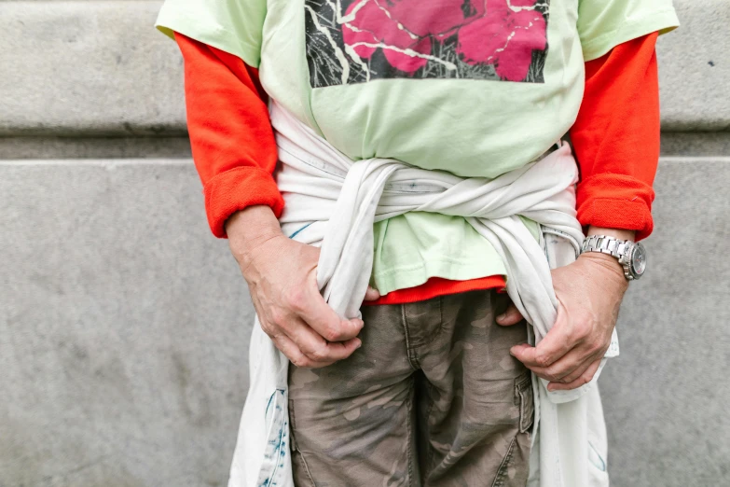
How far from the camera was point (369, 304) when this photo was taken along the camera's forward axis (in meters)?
0.67

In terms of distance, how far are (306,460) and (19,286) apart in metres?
1.02

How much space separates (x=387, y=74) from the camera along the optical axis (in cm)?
58

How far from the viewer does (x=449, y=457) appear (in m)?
0.78

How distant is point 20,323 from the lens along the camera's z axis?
1.24m

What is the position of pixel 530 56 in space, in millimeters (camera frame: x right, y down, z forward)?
(223, -253, 592)

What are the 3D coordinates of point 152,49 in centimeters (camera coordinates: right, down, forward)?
(-53, -49, 110)

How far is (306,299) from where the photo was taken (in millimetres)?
606

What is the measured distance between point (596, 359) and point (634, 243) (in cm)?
20

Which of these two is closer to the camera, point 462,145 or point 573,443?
point 462,145

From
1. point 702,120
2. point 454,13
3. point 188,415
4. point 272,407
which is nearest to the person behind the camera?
point 454,13

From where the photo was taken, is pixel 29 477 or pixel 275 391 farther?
pixel 29 477

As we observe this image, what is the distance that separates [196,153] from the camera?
70 centimetres

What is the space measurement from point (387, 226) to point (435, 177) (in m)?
0.10

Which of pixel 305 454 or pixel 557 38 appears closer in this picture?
pixel 557 38

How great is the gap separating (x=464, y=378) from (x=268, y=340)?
0.34 meters

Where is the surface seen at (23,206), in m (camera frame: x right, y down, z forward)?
(-0.92, -0.10, 1.18)

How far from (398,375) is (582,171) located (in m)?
0.47

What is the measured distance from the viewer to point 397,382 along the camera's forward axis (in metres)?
0.76

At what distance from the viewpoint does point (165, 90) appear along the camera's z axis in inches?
43.8

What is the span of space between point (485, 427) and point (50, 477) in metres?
1.37

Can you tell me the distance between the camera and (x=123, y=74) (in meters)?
1.11

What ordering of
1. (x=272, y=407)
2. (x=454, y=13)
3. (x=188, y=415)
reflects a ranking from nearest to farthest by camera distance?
(x=454, y=13) < (x=272, y=407) < (x=188, y=415)
